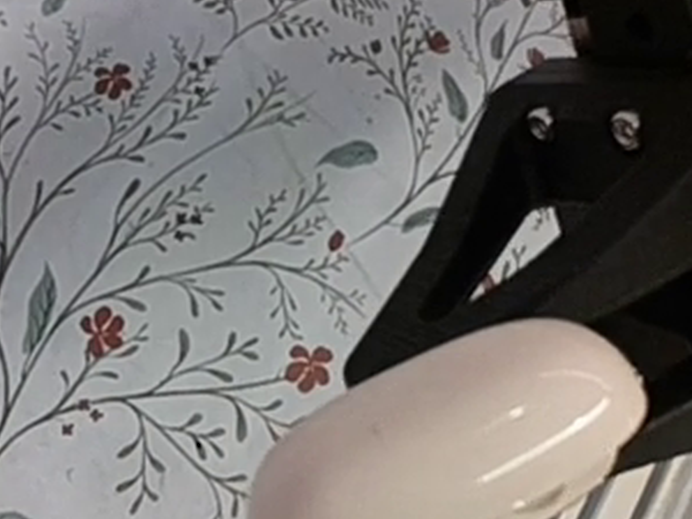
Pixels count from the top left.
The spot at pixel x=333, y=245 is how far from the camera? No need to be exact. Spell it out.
Eleven inches

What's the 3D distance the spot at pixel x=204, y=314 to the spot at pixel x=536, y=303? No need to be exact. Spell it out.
Seven inches

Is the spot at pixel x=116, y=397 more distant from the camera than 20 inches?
No

